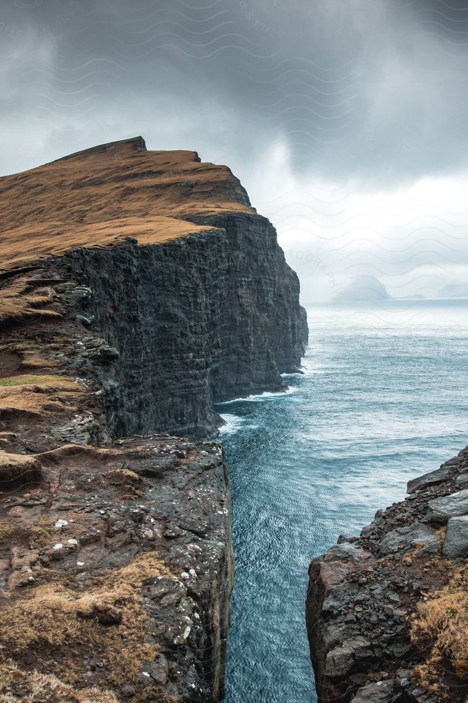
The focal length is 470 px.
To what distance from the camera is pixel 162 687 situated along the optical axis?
725 centimetres

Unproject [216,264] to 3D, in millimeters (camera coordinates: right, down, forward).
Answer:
(-2603, -11975, 66570)

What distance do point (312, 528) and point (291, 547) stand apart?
3.22 m

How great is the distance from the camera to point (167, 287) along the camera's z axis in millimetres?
58216

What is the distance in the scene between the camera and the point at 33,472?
1187cm

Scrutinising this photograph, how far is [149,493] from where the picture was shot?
12193mm

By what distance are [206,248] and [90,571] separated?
5729 cm

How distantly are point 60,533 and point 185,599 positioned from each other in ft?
10.2

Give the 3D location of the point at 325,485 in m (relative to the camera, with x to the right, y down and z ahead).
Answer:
(8.98, 13.32, 46.29)

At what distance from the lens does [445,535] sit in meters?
10.6

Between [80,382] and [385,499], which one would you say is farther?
[385,499]

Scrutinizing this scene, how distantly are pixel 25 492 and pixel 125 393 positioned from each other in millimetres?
35493

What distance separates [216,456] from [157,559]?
4796mm

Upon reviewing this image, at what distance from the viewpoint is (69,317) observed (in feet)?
81.5

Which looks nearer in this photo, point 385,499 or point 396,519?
point 396,519

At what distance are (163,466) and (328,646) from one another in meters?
6.26

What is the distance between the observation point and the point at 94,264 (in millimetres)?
40100

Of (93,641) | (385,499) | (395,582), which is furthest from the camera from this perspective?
(385,499)

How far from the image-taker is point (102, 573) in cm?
919

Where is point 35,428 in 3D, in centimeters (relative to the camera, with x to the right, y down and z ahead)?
(-627, 244, 1458)

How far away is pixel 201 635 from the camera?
8847mm

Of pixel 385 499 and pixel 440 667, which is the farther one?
pixel 385 499

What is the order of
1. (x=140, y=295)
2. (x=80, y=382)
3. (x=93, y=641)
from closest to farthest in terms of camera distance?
(x=93, y=641)
(x=80, y=382)
(x=140, y=295)
